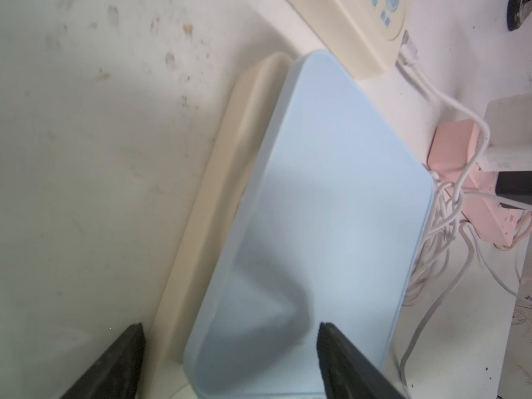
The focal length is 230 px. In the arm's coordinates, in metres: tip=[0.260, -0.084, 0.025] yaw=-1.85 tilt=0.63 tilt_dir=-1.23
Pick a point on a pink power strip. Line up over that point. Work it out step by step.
Pink power strip: pixel (494, 219)
Spot straight below the gripper: (233, 336)
Offset right in the image ~ 0.331 m
Offset up in the image ~ 0.014 m
Image right, in the arm's axes = (cos(yaw), sin(yaw)) = (cos(-1.85), sin(-1.85)) = (-0.276, -0.961)
Image up, in the arm's axes = (-sin(yaw), cos(yaw)) = (0.961, -0.276)
Move = offset right * image right + offset up * image up = 0.331 * (-0.276, -0.961) + 0.014 * (0.961, -0.276) = (-0.078, -0.322) m
Target = tip + move = (0.260, -0.084) + (-0.078, -0.322) = (0.182, -0.406) m
Length of the move = sqrt((-0.078)**2 + (-0.322)**2) = 0.331 m
Lined up already (within 0.02 m)? 0.331 >= 0.02, so no
